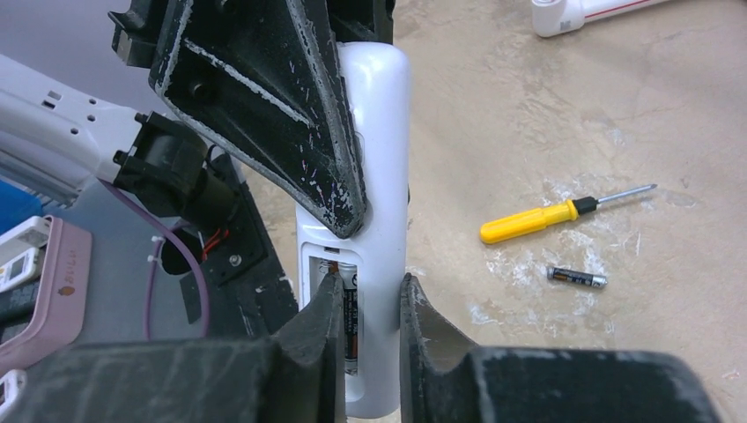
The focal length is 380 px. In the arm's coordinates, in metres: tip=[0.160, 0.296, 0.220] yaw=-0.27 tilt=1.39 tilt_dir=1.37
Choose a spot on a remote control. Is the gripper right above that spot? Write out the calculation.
Remote control: pixel (381, 132)
Spot straight below the gripper: (375, 284)
Error right in the picture ≈ 0.021 m
Error up in the picture ≈ 0.031 m
Picture right, in the arm's axes = (cos(yaw), sin(yaw)) = (cos(-0.27), sin(-0.27)) = (0.964, -0.267)
Picture up, in the arm's axes = (-sin(yaw), cos(yaw)) = (0.267, 0.964)
Move = error right × picture right + error up × picture up = 0.021 × (0.964, -0.267) + 0.031 × (0.267, 0.964) = (0.029, 0.024) m
Goal = tip + move = (0.160, 0.296) + (0.029, 0.024) = (0.189, 0.320) m
Length of the move = √(0.029² + 0.024²) = 0.038 m
Lined up (within 0.02 m)? 0.038 ≥ 0.02, so no
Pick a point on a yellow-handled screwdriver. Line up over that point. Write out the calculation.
Yellow-handled screwdriver: pixel (528, 220)
Spot straight below the gripper: (375, 284)
Error right in the picture ≈ 0.071 m
Error up in the picture ≈ 0.114 m
Picture right, in the arm's axes = (cos(yaw), sin(yaw)) = (cos(-0.27), sin(-0.27)) = (0.964, -0.267)
Picture up, in the arm's axes = (-sin(yaw), cos(yaw)) = (0.267, 0.964)
Move = error right × picture right + error up × picture up = 0.071 × (0.964, -0.267) + 0.114 × (0.267, 0.964) = (0.099, 0.091) m
Goal = tip + move = (0.160, 0.296) + (0.099, 0.091) = (0.259, 0.387) m
Length of the move = √(0.099² + 0.091²) = 0.134 m
Lined up before the move (within 0.02 m)? 0.134 ≥ 0.02, so no
